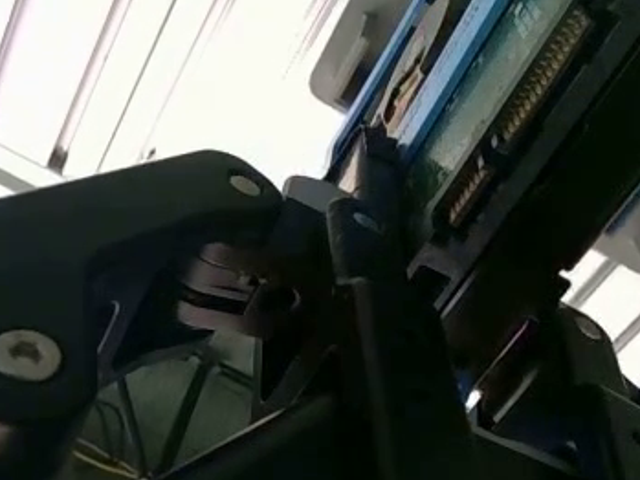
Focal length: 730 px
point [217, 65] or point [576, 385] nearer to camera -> point [576, 385]
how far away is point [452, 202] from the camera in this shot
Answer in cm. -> 12.3
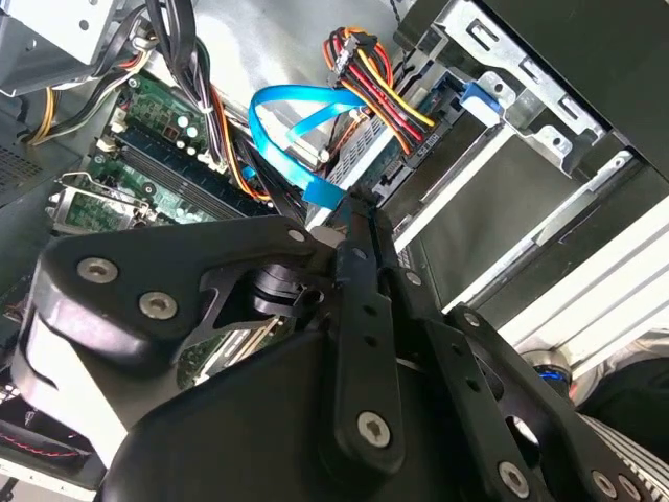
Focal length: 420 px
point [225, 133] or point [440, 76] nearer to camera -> point [440, 76]
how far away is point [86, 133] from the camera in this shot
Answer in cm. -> 33.0
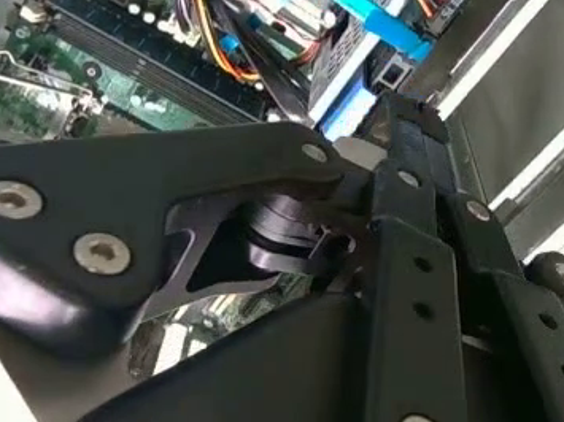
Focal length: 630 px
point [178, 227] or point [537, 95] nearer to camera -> point [178, 227]
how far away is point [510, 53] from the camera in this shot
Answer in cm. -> 34.6
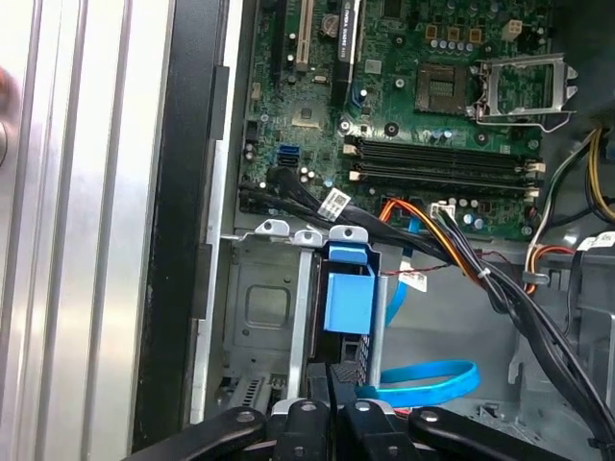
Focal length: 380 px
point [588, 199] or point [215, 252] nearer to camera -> point [215, 252]
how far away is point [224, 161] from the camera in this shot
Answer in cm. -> 16.2
